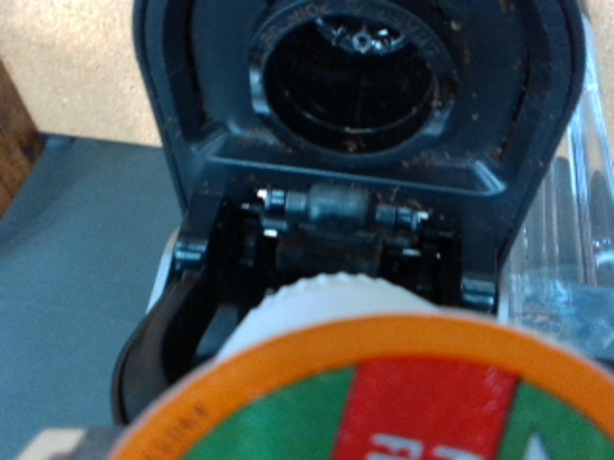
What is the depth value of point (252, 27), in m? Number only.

0.162

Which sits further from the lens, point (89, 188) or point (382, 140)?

point (89, 188)

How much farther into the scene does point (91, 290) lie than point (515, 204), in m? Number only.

0.317

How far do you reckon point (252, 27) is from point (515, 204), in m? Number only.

0.096

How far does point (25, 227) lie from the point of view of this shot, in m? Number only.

0.553

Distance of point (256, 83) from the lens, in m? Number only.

0.169

